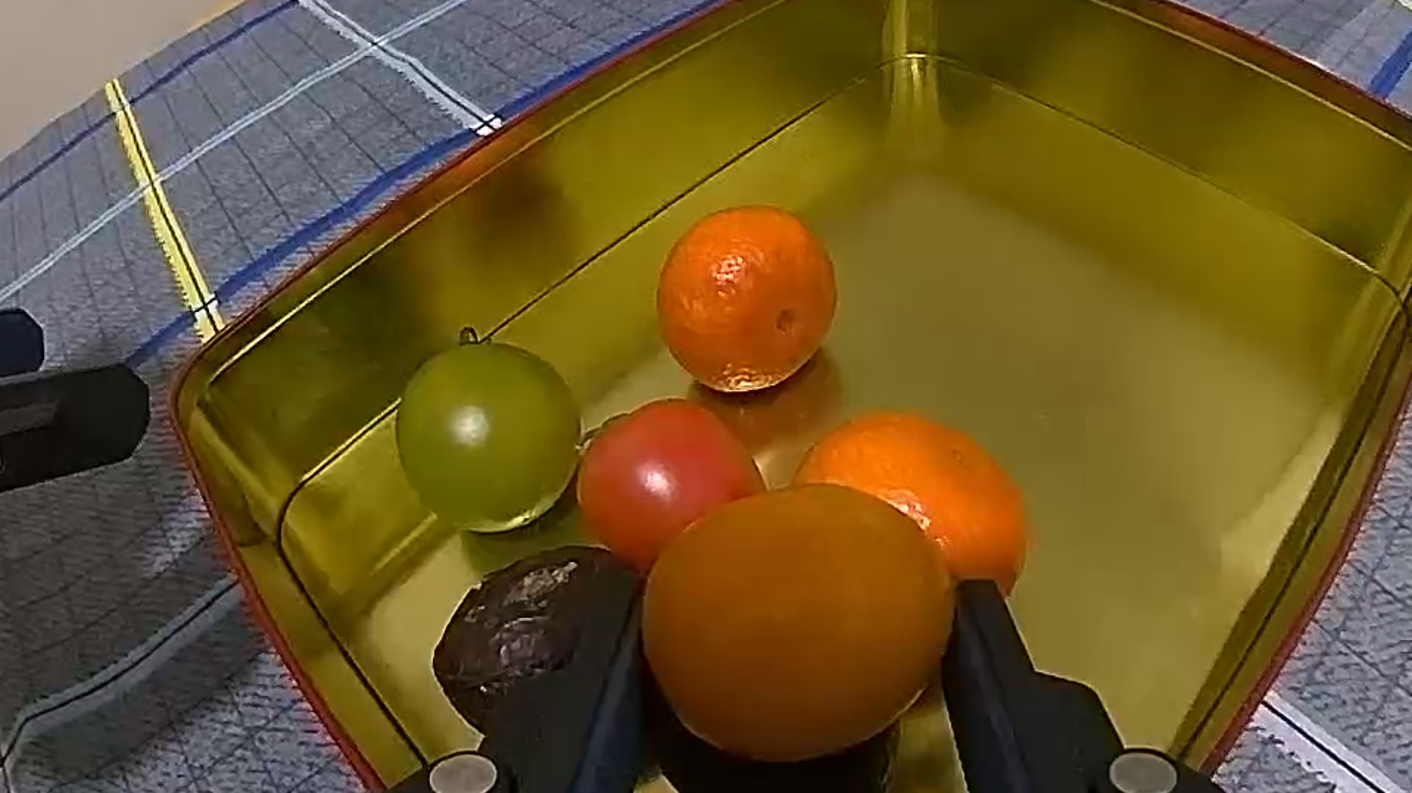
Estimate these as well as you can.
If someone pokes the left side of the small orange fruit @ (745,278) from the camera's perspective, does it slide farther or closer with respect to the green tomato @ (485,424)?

farther

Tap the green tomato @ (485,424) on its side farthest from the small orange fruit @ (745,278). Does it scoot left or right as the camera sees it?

right

